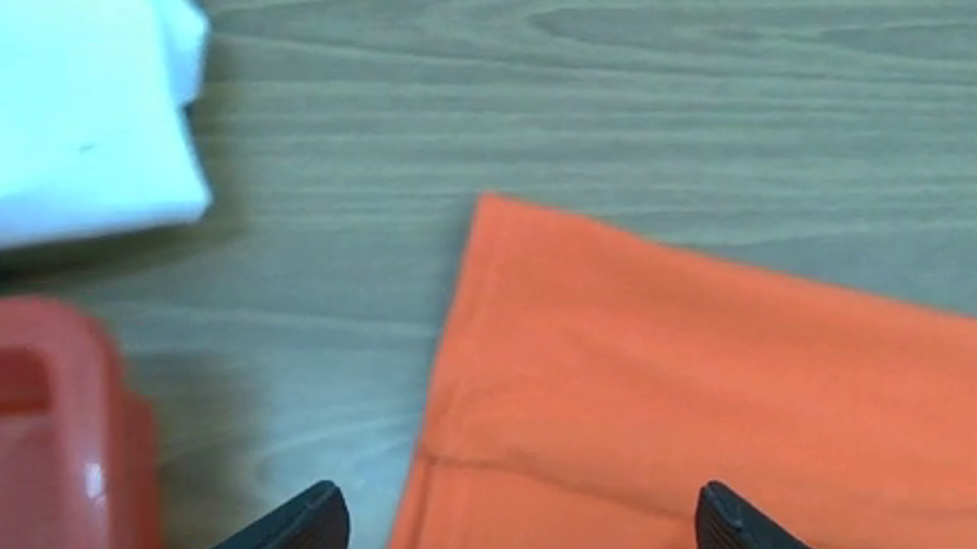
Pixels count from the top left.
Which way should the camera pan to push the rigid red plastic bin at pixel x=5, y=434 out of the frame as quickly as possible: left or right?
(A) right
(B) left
A
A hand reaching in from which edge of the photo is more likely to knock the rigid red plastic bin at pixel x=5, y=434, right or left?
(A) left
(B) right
A
